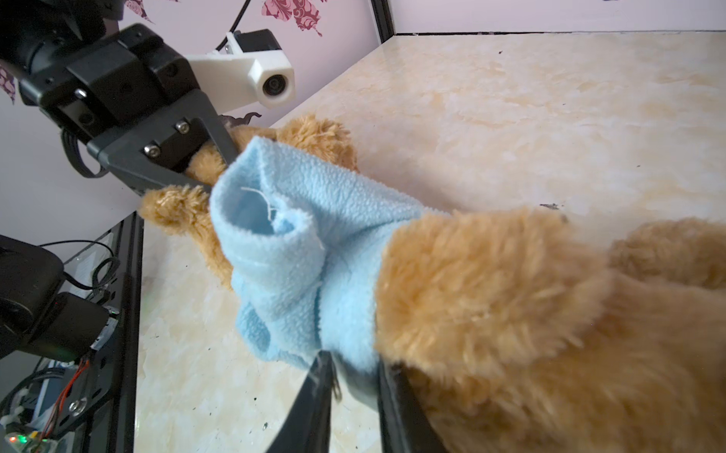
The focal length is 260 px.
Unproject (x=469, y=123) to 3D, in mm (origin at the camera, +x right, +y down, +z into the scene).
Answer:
(139, -128, 339)

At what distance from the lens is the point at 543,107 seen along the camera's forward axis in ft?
1.020

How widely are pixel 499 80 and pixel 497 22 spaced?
0.205 metres

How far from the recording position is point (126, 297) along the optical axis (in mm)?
360

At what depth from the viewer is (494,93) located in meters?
0.360

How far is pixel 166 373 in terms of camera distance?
0.268 m

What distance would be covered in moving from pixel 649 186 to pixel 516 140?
11.5 centimetres

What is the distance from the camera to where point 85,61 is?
0.119 m

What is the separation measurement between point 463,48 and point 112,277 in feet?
2.227

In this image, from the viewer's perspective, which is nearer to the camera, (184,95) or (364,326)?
(364,326)

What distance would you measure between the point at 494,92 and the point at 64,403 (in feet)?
2.046

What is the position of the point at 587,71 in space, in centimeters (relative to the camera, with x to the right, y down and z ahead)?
(27.8, -18.0, 32.2)

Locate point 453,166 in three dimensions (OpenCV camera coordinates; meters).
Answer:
(0.105, -0.066, 0.302)

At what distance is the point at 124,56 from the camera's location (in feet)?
0.408

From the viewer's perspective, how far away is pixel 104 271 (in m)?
0.417

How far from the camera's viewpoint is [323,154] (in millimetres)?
152

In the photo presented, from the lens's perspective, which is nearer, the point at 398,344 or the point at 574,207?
the point at 398,344

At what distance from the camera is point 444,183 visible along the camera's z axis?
11.50 inches

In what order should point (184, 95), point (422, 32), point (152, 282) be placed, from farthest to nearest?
point (422, 32)
point (152, 282)
point (184, 95)

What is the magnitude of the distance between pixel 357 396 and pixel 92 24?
9.79 inches

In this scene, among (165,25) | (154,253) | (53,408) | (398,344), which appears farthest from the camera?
(165,25)

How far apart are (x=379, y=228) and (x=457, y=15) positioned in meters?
0.627

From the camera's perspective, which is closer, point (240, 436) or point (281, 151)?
point (281, 151)
